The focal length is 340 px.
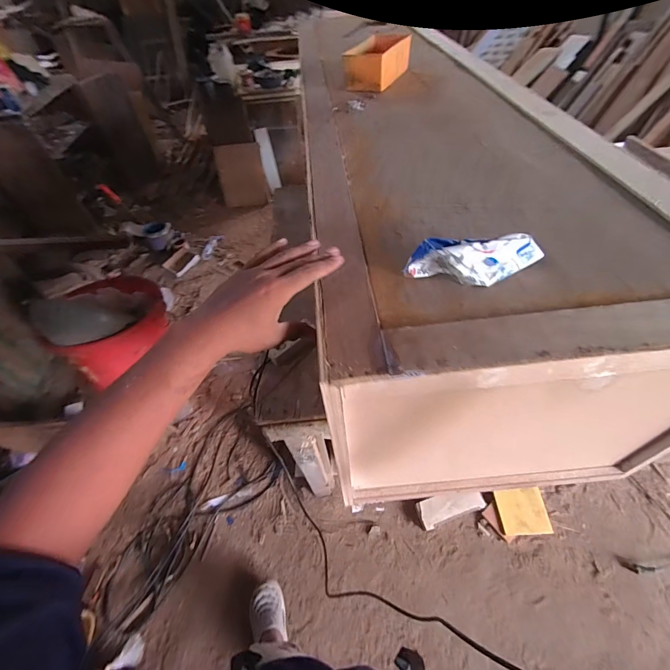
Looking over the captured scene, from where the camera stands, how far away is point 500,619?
125.5cm

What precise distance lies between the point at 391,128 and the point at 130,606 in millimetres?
1903

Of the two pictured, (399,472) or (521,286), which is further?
(399,472)

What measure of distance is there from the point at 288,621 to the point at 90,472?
1.366m

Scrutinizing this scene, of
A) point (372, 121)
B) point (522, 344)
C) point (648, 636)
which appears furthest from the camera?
point (648, 636)

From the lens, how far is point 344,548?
1.412 meters

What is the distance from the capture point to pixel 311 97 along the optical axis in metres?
0.981

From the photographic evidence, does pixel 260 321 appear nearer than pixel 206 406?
Yes

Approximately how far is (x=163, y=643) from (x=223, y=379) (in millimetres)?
1142

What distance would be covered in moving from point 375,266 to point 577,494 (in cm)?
164.4

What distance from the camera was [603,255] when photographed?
44.5cm

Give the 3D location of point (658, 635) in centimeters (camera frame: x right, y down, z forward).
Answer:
(113.1, 105.1, 119.5)

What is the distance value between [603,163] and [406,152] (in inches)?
14.17

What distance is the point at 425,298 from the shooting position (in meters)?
0.421

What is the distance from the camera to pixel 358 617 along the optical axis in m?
1.275

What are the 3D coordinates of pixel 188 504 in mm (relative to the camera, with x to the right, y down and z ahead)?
(-673, 782, 1573)

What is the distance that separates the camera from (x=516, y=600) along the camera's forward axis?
4.226 ft

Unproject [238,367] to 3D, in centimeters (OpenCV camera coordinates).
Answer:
(-57.7, 19.2, 203.8)

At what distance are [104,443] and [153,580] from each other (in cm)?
152.1

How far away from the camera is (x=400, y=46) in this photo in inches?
40.00

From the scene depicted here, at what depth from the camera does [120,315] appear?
1.617m

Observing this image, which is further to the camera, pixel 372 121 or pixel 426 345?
pixel 372 121

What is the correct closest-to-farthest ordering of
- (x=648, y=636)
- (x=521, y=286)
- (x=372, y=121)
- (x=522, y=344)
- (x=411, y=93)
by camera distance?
(x=522, y=344) < (x=521, y=286) < (x=372, y=121) < (x=411, y=93) < (x=648, y=636)
